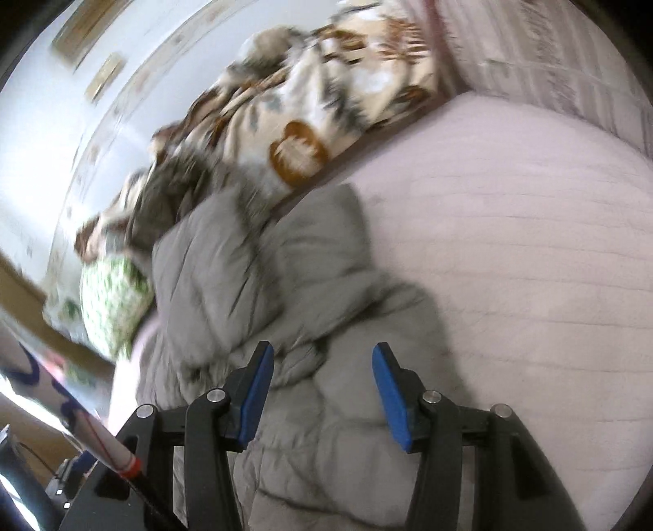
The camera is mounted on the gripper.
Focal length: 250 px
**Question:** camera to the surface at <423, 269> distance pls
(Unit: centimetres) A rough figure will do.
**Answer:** 22 centimetres

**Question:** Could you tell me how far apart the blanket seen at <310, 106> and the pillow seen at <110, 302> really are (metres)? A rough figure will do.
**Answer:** 0.65 metres

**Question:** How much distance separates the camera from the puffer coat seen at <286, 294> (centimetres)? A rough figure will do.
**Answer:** 21 centimetres

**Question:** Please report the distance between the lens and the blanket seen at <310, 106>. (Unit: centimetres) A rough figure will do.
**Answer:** 36 centimetres

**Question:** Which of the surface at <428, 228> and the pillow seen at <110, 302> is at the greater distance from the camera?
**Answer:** the pillow seen at <110, 302>

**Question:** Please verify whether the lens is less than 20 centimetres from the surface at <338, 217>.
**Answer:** nope

